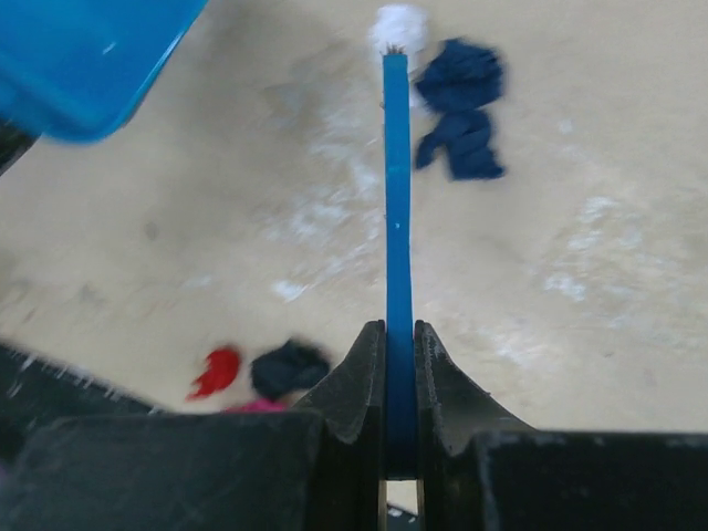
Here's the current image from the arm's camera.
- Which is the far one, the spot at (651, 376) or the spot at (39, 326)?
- The spot at (39, 326)
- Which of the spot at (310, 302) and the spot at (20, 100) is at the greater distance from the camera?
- The spot at (310, 302)
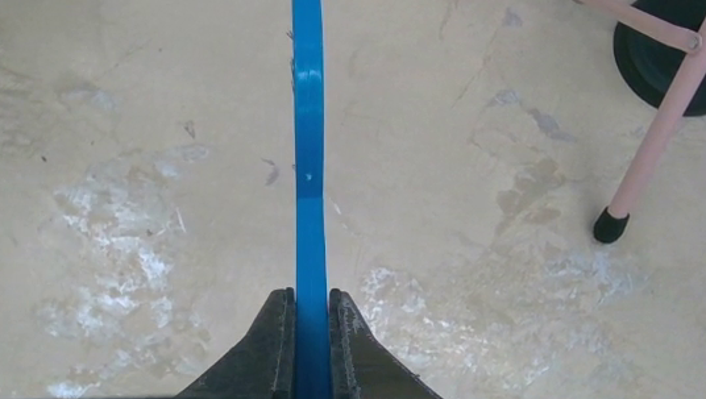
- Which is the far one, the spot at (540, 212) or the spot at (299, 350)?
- The spot at (540, 212)
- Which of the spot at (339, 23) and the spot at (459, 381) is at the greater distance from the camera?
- The spot at (339, 23)
